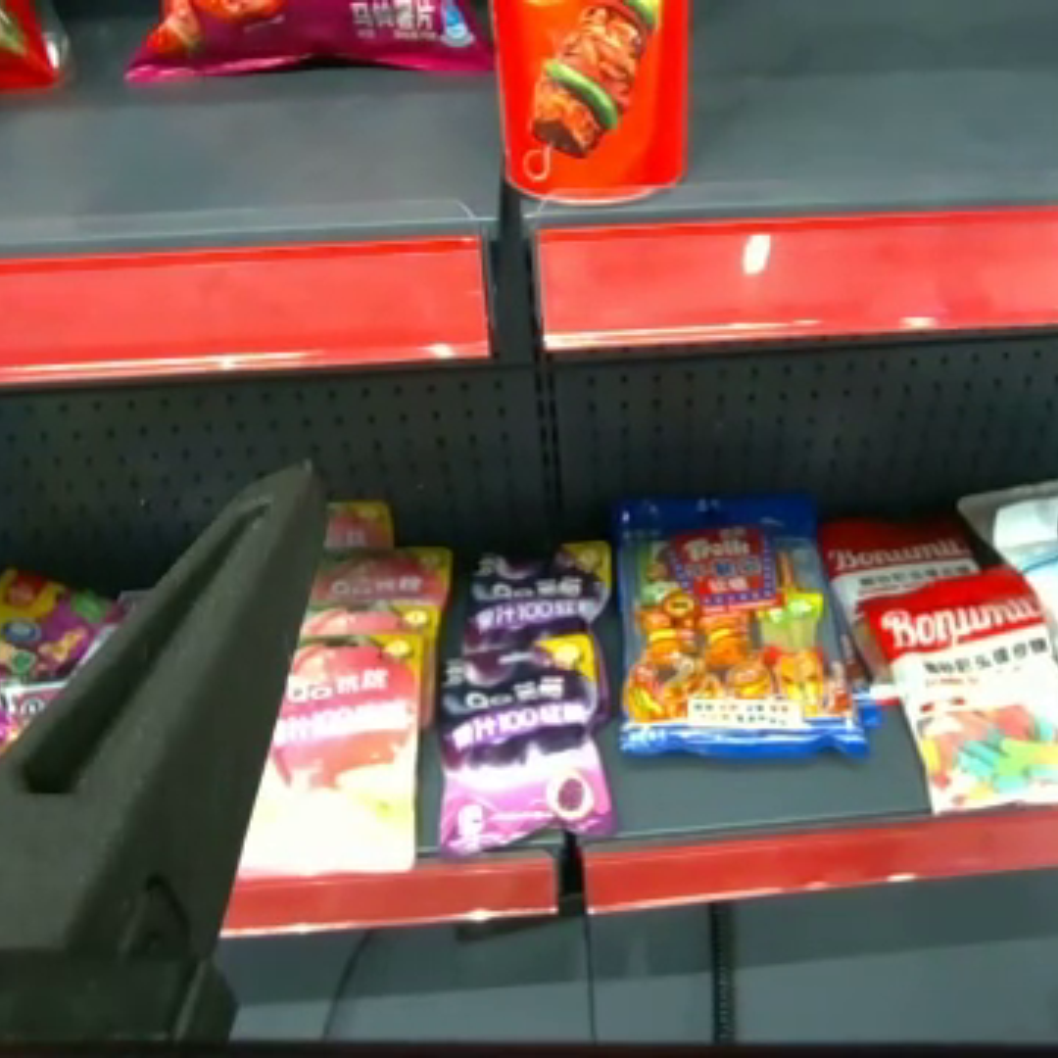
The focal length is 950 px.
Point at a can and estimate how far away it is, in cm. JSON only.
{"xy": [592, 54], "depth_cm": 29.2}
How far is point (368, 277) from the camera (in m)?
0.309
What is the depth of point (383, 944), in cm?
93.5
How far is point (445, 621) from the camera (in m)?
0.718
